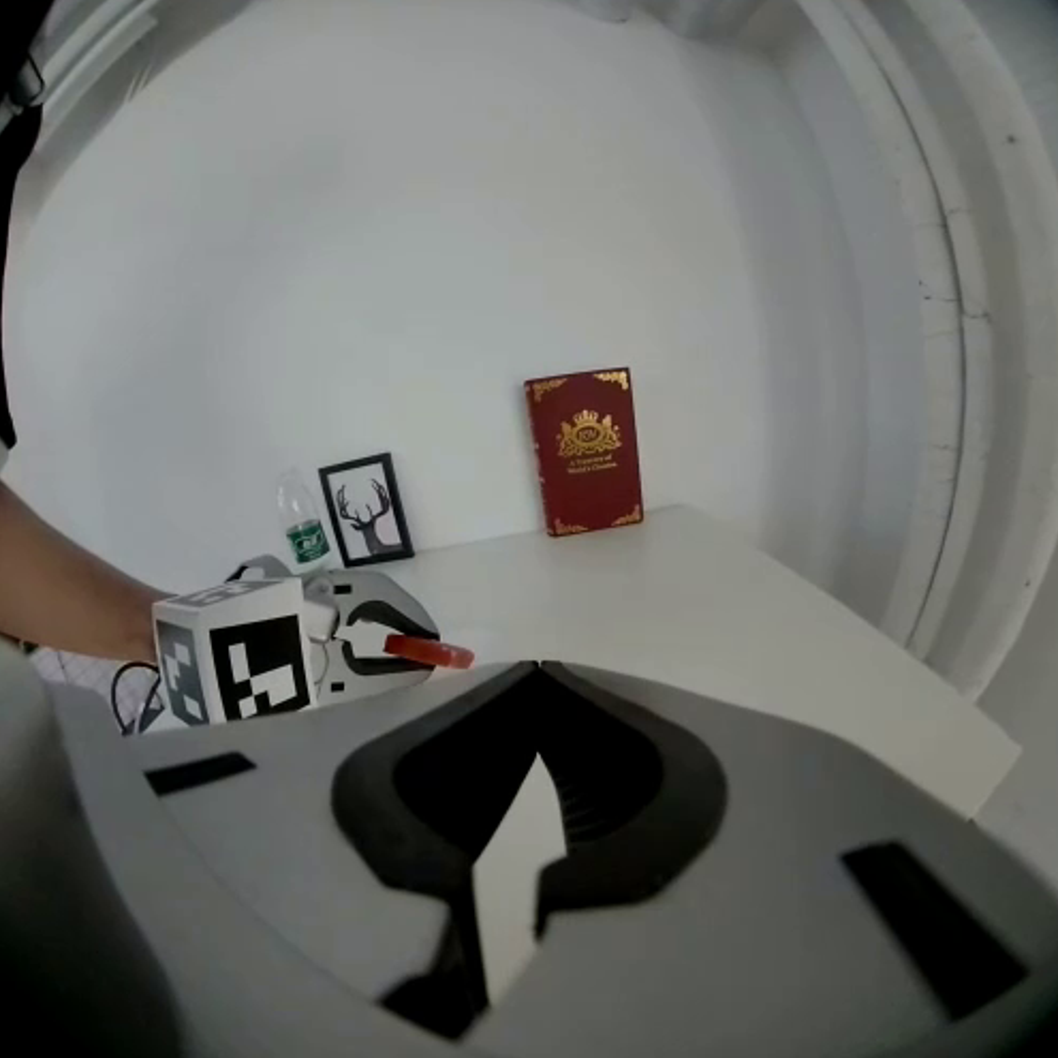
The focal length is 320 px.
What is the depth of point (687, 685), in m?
0.232
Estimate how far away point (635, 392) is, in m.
0.563
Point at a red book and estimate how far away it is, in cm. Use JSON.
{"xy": [582, 426], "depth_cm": 52.9}
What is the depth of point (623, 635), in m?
0.308
